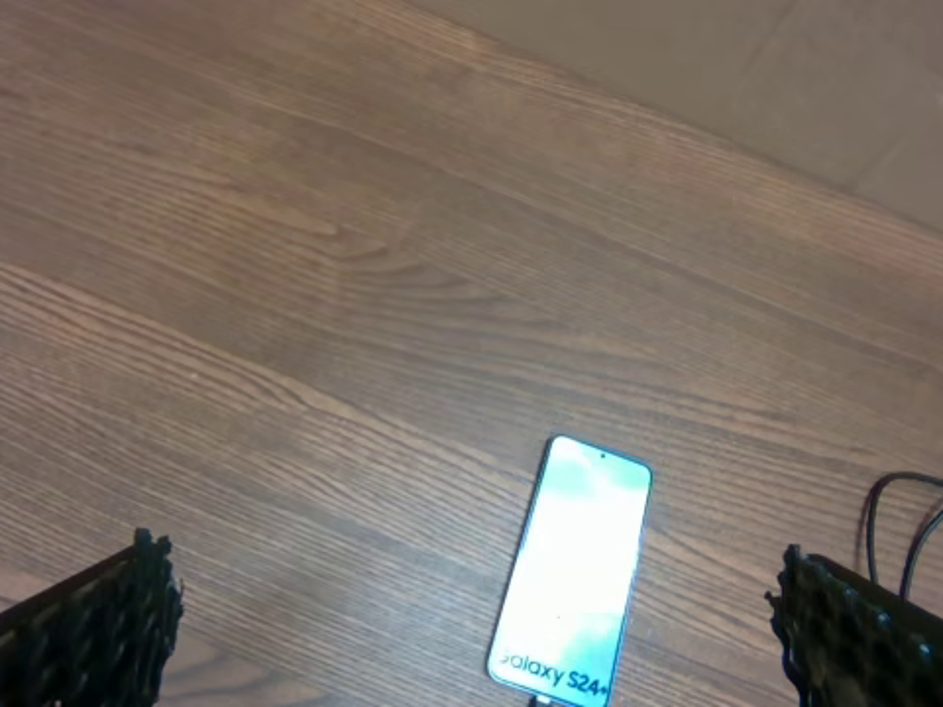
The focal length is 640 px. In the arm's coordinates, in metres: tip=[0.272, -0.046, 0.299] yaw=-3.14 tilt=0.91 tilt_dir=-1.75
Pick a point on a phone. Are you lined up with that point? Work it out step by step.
Phone: pixel (566, 601)
Spot straight below the gripper: (359, 630)
Gap right in the image ≈ 0.125 m
Gap up in the image ≈ 0.019 m
Image right, in the arm's axes = (cos(yaw), sin(yaw)) = (cos(-3.14), sin(-3.14)) = (-1.000, -0.002)
Image up, in the arm's axes = (-sin(yaw), cos(yaw)) = (0.002, -1.000)
Move = gap right × image right + gap up × image up = 0.125 × (-1.000, -0.002) + 0.019 × (0.002, -1.000) = (-0.125, -0.019) m
Goal = tip + move = (0.272, -0.046) + (-0.125, -0.019) = (0.147, -0.065) m
Distance to move = √((-0.125)² + (-0.019)²) = 0.126 m
Lined up (within 0.02 m)? 0.126 ≥ 0.02, so no
